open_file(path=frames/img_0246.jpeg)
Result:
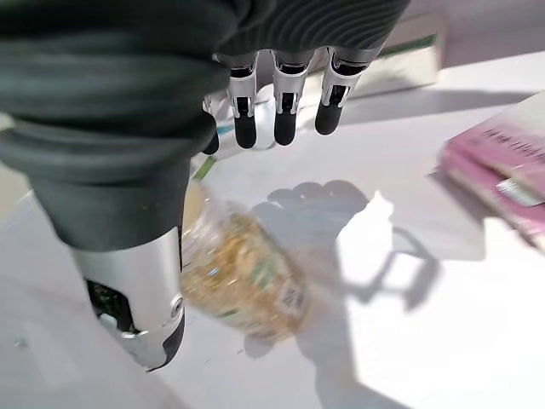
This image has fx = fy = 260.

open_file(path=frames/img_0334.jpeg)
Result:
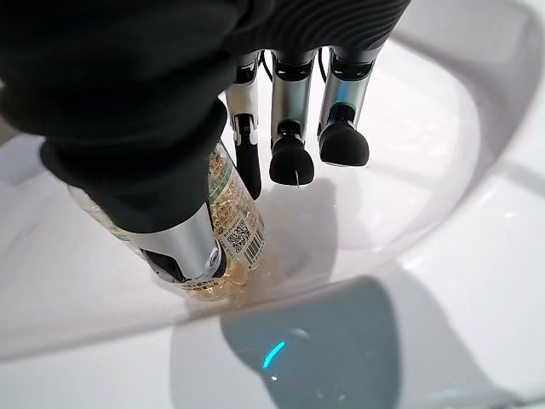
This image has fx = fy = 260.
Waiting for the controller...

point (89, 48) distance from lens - 3cm
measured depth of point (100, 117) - 4cm
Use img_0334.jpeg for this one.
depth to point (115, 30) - 3cm
